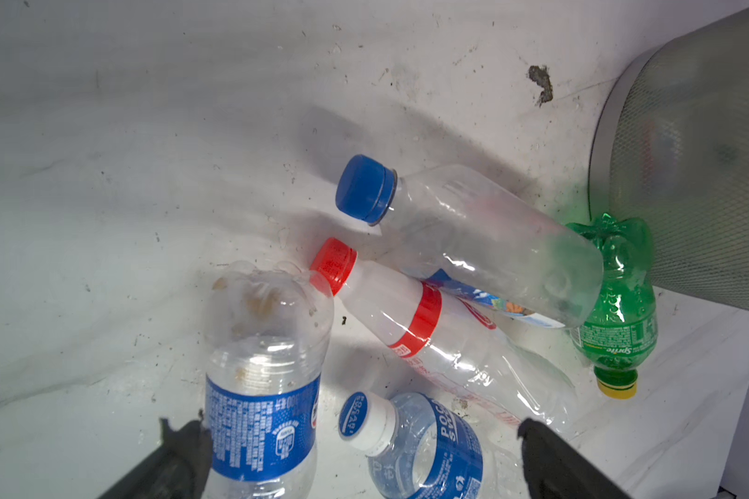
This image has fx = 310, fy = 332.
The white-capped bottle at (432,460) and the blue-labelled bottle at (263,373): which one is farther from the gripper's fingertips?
white-capped bottle

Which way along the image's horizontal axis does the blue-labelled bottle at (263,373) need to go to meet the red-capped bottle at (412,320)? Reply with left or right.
right

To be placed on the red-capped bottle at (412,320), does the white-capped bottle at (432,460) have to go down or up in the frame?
up

